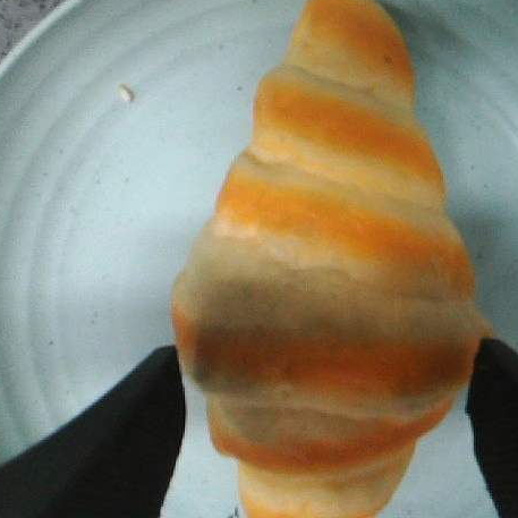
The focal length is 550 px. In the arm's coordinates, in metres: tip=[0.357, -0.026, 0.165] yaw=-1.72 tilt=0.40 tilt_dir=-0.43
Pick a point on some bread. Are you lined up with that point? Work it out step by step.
Bread: pixel (331, 325)
Going straight down, the gripper lands at: (335, 381)
Gap right in the picture ~ -0.001 m
Gap up in the picture ~ 0.012 m
Picture right, in the arm's axes = (cos(yaw), sin(yaw)) = (cos(-1.72), sin(-1.72)) = (-0.149, -0.989)
Picture up, in the arm's axes = (-sin(yaw), cos(yaw)) = (0.989, -0.149)
Move = gap right * picture right + gap up * picture up = -0.001 * (-0.149, -0.989) + 0.012 * (0.989, -0.149) = (0.012, -0.001) m
Target = tip + move = (0.357, -0.026) + (0.012, -0.001) = (0.369, -0.027) m
Length of the move = sqrt(0.012**2 + (-0.001)**2) = 0.012 m
Lined up (within 0.02 m)? 0.012 < 0.02, so yes
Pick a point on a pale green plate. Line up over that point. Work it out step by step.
Pale green plate: pixel (92, 186)
Going straight down, the gripper lands at: (335, 381)
Gap right in the picture ~ -0.062 m
Gap up in the picture ~ 0.048 m
Picture right, in the arm's axes = (cos(yaw), sin(yaw)) = (cos(-1.72), sin(-1.72)) = (-0.149, -0.989)
Picture up, in the arm's axes = (-sin(yaw), cos(yaw)) = (0.989, -0.149)
Move = gap right * picture right + gap up * picture up = -0.062 * (-0.149, -0.989) + 0.048 * (0.989, -0.149) = (0.057, 0.054) m
Target = tip + move = (0.357, -0.026) + (0.057, 0.054) = (0.414, 0.028) m
Length of the move = sqrt(0.057**2 + 0.054**2) = 0.079 m
Lined up to begin with (within 0.02 m)? 0.079 >= 0.02, so no
